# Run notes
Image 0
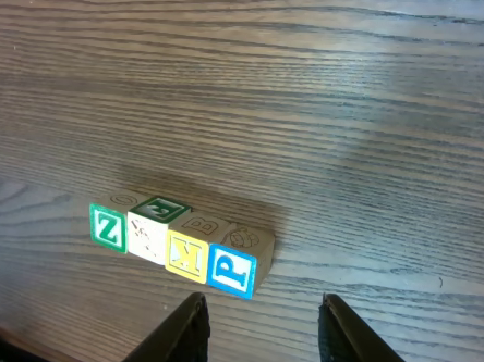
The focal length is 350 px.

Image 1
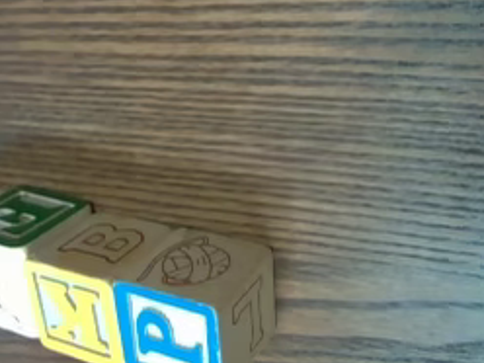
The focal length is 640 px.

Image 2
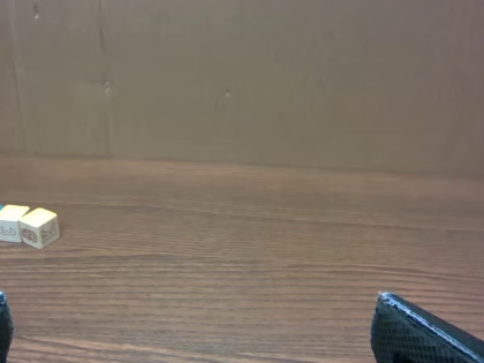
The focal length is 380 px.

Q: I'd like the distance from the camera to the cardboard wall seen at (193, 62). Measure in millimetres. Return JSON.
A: {"value_mm": 566}
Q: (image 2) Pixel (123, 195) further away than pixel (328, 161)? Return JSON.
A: {"value": false}
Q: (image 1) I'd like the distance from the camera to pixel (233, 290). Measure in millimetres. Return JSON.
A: {"value_mm": 156}
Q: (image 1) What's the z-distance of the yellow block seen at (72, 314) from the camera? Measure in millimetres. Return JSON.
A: {"value_mm": 174}
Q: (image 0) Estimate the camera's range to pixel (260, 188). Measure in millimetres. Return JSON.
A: {"value_mm": 215}
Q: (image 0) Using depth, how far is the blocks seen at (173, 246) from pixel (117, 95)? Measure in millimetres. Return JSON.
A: {"value_mm": 108}
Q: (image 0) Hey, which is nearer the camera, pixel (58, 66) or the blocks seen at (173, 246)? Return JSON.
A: {"value": "blocks seen at (173, 246)"}
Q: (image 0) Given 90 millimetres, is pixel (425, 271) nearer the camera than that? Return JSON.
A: {"value": false}
